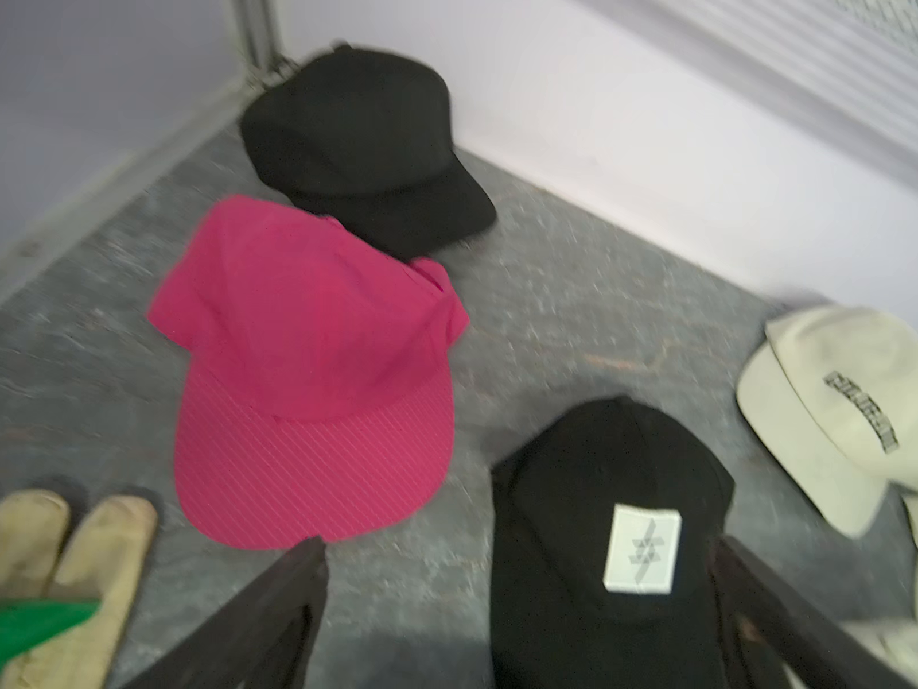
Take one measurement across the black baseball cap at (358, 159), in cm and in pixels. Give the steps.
Real size ~ 17.5 cm
Edges: (282, 192), (450, 121)
Size in pixels = sqrt((450 - 282)**2 + (192 - 121)**2) = 182 px
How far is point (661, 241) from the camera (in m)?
0.498
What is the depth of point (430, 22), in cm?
41.1
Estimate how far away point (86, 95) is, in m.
0.313
